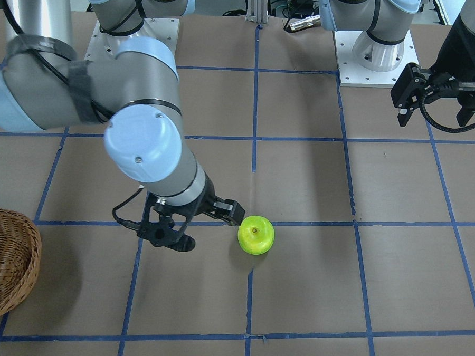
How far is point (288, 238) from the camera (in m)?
0.837
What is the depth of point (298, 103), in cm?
103.6
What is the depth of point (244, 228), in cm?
77.5
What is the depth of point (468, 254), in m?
0.836
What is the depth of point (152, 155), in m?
0.390
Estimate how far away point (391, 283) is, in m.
0.799
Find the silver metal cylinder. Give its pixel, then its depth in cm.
(307, 21), 117.9 cm
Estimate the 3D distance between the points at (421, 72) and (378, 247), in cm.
48.3
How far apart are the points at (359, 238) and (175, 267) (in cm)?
41.6
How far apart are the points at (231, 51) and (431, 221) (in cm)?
74.6
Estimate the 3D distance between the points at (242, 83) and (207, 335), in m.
0.666
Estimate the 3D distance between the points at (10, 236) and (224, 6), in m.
1.875
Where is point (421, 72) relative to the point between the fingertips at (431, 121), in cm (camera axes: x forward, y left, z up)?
-9.2, 5.0, 4.9
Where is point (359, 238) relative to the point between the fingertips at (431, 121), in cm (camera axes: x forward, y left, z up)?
29.3, 4.7, -23.2
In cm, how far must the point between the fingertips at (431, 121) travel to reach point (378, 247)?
37.9
